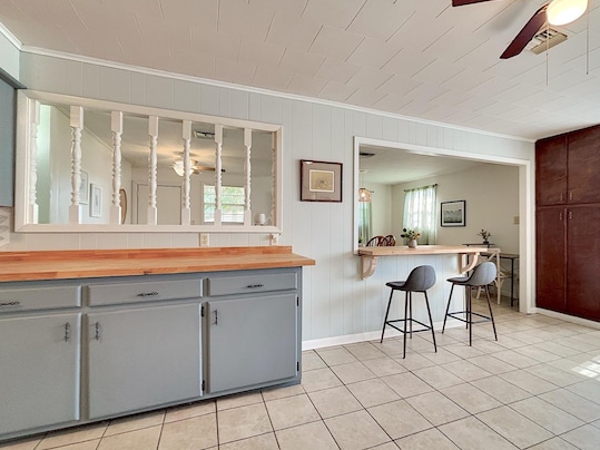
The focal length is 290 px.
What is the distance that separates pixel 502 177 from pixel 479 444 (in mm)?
4887

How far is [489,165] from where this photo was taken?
5.29 metres

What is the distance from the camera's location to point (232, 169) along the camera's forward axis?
6.49 meters

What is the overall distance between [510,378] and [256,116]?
312 cm

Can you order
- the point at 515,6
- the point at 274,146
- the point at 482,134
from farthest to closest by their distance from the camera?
1. the point at 482,134
2. the point at 274,146
3. the point at 515,6

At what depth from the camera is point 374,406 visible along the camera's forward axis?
1.95m

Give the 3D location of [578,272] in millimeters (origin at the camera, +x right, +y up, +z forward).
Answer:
(3534, -601, 3450)

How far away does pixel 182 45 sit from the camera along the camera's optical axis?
211cm

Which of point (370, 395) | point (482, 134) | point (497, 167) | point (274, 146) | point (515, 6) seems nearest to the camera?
point (515, 6)

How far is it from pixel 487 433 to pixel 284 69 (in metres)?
2.86

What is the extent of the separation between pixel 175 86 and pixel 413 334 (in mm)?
3423

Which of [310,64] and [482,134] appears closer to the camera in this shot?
[310,64]

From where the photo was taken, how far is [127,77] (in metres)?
2.42

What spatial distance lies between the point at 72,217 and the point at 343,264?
2.32m

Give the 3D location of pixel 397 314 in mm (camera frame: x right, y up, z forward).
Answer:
(1142, -1034, 3281)

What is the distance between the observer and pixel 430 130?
340 centimetres

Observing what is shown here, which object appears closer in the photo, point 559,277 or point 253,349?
point 253,349

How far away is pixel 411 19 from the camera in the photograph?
5.69 feet

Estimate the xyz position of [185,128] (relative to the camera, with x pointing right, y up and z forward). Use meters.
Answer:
(-0.96, 0.81, 2.56)

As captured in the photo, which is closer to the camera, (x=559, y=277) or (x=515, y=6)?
(x=515, y=6)

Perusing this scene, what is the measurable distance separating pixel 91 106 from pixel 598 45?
12.1 ft

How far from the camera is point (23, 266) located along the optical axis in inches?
75.6

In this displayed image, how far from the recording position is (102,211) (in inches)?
172
